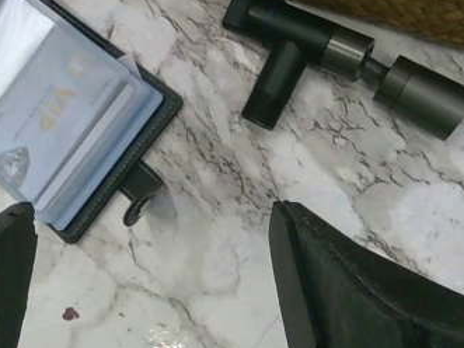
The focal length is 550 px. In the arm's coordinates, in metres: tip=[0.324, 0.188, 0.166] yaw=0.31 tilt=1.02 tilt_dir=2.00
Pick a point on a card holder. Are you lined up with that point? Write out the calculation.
Card holder: at (131, 176)
Going straight down, the gripper lands at: (222, 218)
Error right in the image ≈ -0.050 m
Error up in the image ≈ 0.023 m
Image right, in the arm's axes = (cos(yaw), sin(yaw)) = (cos(0.31), sin(0.31)) = (0.952, 0.305)
Image up, in the arm's axes = (-sin(yaw), cos(yaw)) = (-0.305, 0.952)
Move = error right × image right + error up × image up = -0.050 × (0.952, 0.305) + 0.023 × (-0.305, 0.952) = (-0.055, 0.007) m
New position = tip + move = (0.324, 0.188) + (-0.055, 0.007) = (0.269, 0.195) m
Length of the move = √((-0.055)² + 0.007²) = 0.055 m
Lined up (within 0.02 m)? 0.055 ≥ 0.02, so no
